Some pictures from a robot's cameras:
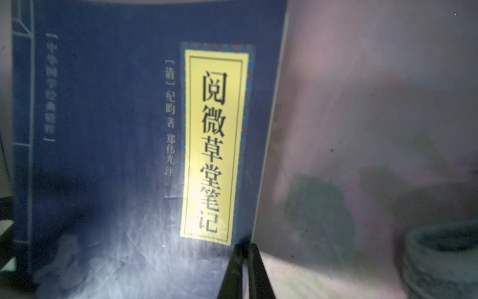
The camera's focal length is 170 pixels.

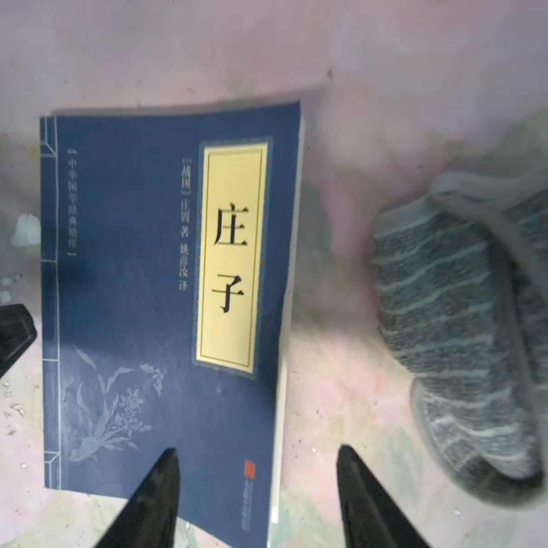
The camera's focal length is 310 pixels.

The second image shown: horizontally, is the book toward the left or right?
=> left
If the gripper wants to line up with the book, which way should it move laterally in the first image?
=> left
